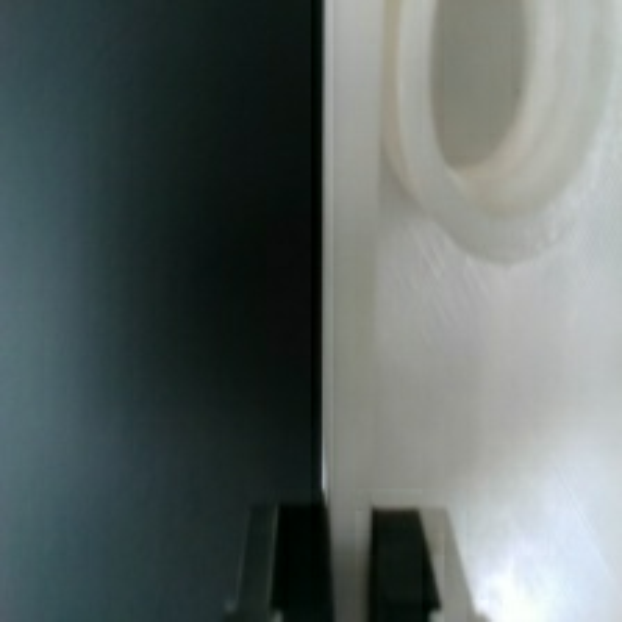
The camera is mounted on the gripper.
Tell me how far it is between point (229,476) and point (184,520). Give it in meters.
0.014 meters.

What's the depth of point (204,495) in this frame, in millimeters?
114 millimeters.

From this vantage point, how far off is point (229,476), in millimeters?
114 millimeters.

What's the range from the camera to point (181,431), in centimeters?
11.2 centimeters.

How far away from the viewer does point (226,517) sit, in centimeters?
11.5 centimeters.

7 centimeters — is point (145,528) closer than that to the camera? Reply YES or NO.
NO.

